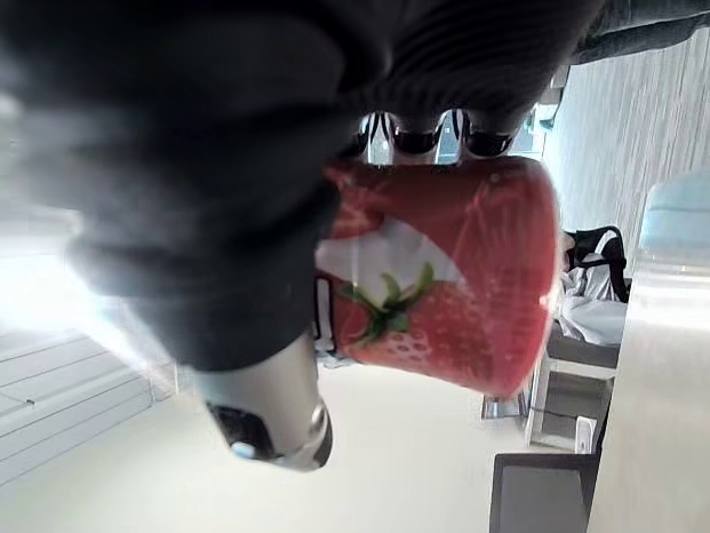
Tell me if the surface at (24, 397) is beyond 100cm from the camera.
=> yes
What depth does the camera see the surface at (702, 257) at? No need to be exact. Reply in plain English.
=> 33cm from the camera.
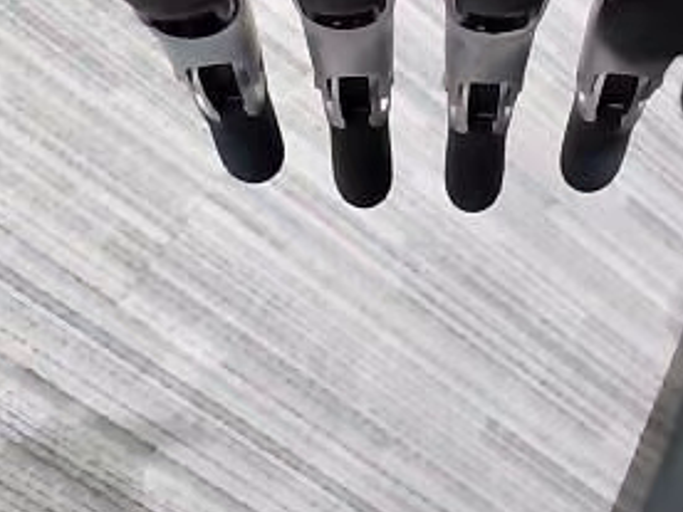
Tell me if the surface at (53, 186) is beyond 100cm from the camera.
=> no
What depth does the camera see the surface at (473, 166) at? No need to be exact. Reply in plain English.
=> 18cm from the camera.
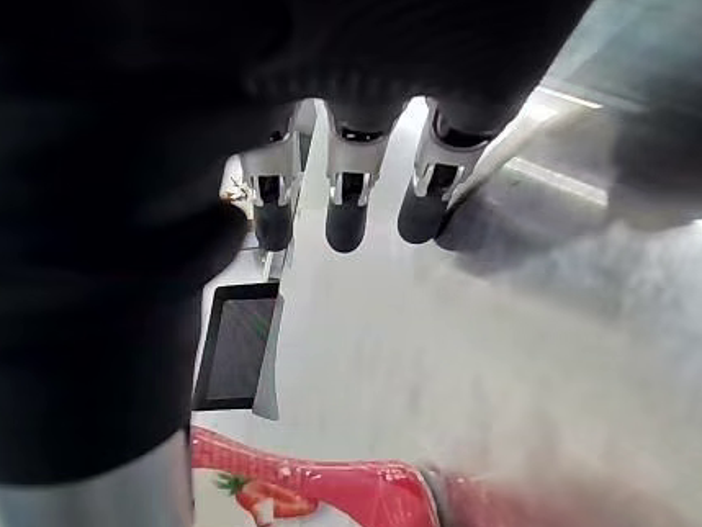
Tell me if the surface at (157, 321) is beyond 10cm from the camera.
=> no
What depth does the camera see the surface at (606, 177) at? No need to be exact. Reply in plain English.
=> 13cm from the camera.
